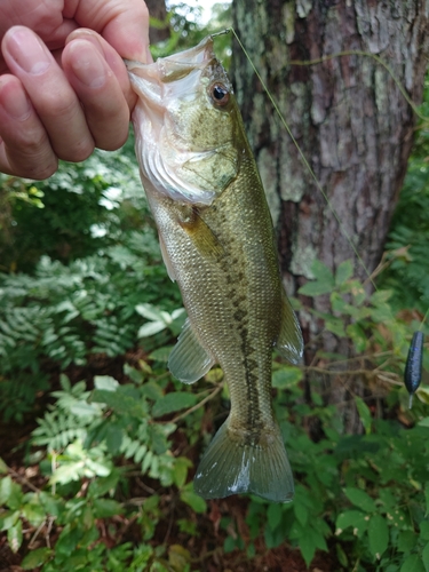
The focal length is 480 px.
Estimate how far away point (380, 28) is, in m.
0.507
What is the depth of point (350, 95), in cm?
52.7
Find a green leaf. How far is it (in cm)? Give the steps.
Position in the image: (119, 402)
Edges: (93, 392), (145, 412)
Apparent span = sqrt((145 - 93)^2 + (412 - 392)^2) = 56 px
Physical span: about 5.0 cm
Distance = focal length * physical span / apparent span = 480 * 5.0 / 56 = 42.9 cm
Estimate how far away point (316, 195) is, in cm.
56.7
